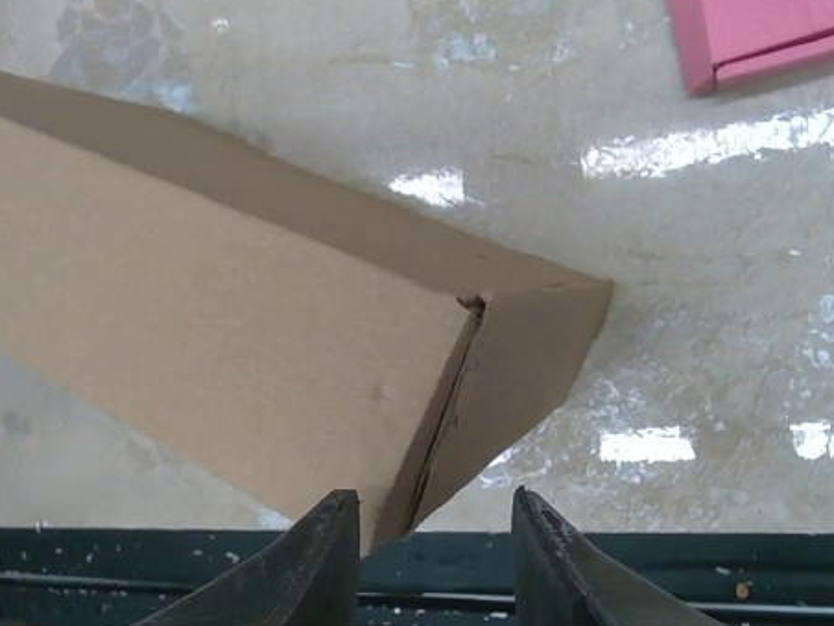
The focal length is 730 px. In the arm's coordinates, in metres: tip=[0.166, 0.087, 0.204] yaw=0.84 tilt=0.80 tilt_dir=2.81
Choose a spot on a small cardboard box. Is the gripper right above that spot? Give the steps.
Small cardboard box: pixel (310, 337)
Where the gripper would land: (597, 389)
Gap right in the image ≈ -0.031 m
Gap up in the image ≈ 0.033 m
Image right, in the arm's axes = (cos(yaw), sin(yaw)) = (cos(0.84), sin(0.84)) = (0.667, 0.745)
Image up, in the arm's axes = (-sin(yaw), cos(yaw)) = (-0.745, 0.667)
Move = gap right × image right + gap up × image up = -0.031 × (0.667, 0.745) + 0.033 × (-0.745, 0.667) = (-0.045, -0.001) m
Target = tip + move = (0.166, 0.087) + (-0.045, -0.001) = (0.121, 0.086) m
Distance to move = √((-0.045)² + (-0.001)²) = 0.045 m
Lined up (within 0.02 m)? 0.045 ≥ 0.02, so no
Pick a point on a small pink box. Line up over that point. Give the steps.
Small pink box: pixel (753, 17)
Where the gripper would land: (597, 389)
Gap right in the image ≈ 0.057 m
Gap up in the image ≈ 0.141 m
Image right, in the arm's axes = (cos(yaw), sin(yaw)) = (cos(0.84), sin(0.84)) = (0.667, 0.745)
Image up, in the arm's axes = (-sin(yaw), cos(yaw)) = (-0.745, 0.667)
Move = gap right × image right + gap up × image up = 0.057 × (0.667, 0.745) + 0.141 × (-0.745, 0.667) = (-0.067, 0.137) m
Target = tip + move = (0.166, 0.087) + (-0.067, 0.137) = (0.099, 0.224) m
Distance to move = √((-0.067)² + 0.137²) = 0.153 m
Lined up before moving (within 0.02 m)? 0.153 ≥ 0.02, so no
